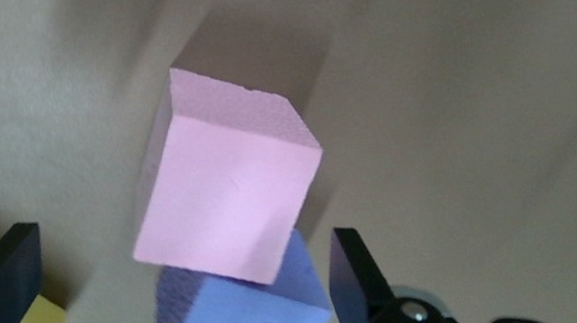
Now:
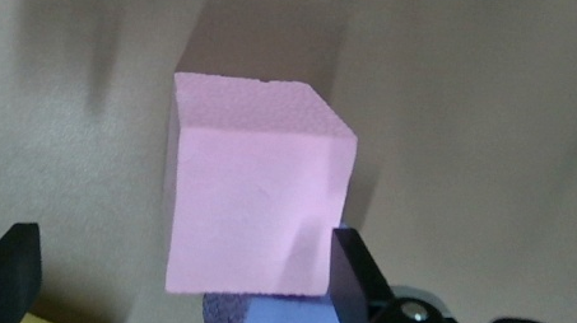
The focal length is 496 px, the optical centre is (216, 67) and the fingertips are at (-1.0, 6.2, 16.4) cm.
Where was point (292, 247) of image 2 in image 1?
[252, 237]
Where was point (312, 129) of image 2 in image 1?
[285, 136]
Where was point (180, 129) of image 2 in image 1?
[171, 116]
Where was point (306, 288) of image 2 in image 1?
[258, 275]
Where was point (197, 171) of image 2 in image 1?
[180, 156]
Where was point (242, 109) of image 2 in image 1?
[227, 109]
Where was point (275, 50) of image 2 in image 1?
[263, 62]
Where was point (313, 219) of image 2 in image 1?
[275, 215]
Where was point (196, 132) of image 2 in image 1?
[185, 122]
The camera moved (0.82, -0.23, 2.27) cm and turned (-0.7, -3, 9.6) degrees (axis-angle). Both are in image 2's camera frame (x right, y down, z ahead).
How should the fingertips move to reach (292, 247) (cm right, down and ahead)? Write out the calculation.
Match in image 1: (252, 237)
Lens distortion: small
With the camera's turn undone = (252, 237) rotated by (0.7, 3, -9.6) degrees = (305, 221)
Disparity in y = 221 − 247 = -26 px
Pixels from centre = 221 − 67 = 154 px
Depth = (focal length × move down − pixels from centre × move ahead) / disparity = (496 × (-0.23) − 154 × 2.27) / (-26) = (-114.08 − 349.58) / (-26) = -463.66 / (-26) = 17.8 cm
Right of the camera = (x − centre x) × depth / focal length = (292 − 216) × 17.8 / 496 = 2.7 cm
Down from the camera = (y − centre y) × depth / focal length = (247 − 67) × 17.8 / 496 = 6.5 cm
From the fingertips = (right, down, depth) − fingertips = (2.7, 6.5, 17.8) − (-1.0, 6.2, 16.4) = (3.7, 0.3, 1.4) cm
Between the fingers? maybe
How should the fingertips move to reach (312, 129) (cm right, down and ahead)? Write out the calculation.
Match in image 1: (285, 136)
Lens distortion: small
With the camera's turn undone = (285, 136) rotated by (0.7, 3, -9.6) degrees = (322, 116)
Disparity in y = 116 − 129 = -13 px
Pixels from centre = 116 − 67 = 49 px
Depth = (focal length × move down − pixels from centre × move ahead) / disparity = (496 × (-0.23) − 49 × 2.27) / (-13) = (-114.08 − 111.23) / (-13) = -225.31 / (-13) = 17.3 cm
Right of the camera = (x − centre x) × depth / focal length = (312 − 216) × 17.3 / 496 = 3.3 cm
Down from the camera = (y − centre y) × depth / focal length = (129 − 67) × 17.3 / 496 = 2.2 cm
From the fingertips = (right, down, depth) − fingertips = (3.3, 2.2, 17.3) − (-1.0, 6.2, 16.4) = (4.3, -4.0, 0.9) cm
Between the fingers? no
